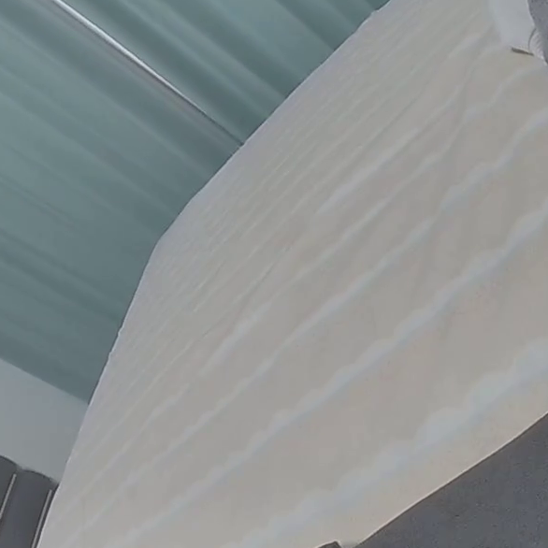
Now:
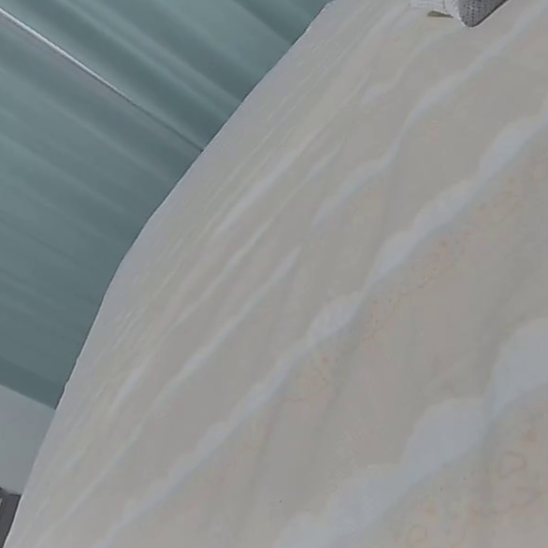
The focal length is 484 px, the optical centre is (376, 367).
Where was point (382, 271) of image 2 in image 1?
[521, 233]
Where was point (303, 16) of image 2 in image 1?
[344, 21]
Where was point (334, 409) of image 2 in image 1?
[502, 312]
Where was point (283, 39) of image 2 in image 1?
[325, 42]
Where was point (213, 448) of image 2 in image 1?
[382, 355]
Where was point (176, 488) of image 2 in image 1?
[342, 390]
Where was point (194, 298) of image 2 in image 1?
[309, 262]
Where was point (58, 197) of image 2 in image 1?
[91, 181]
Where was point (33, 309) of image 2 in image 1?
[56, 289]
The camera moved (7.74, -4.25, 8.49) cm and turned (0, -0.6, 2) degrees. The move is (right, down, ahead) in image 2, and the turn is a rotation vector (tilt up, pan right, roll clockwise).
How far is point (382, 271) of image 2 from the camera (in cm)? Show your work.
In image 1: (521, 233)
Lens distortion: too large to triangulate
Depth ≈ 16.8 cm
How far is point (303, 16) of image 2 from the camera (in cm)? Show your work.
In image 1: (344, 21)
Lens distortion: too large to triangulate
Depth ≈ 116.9 cm
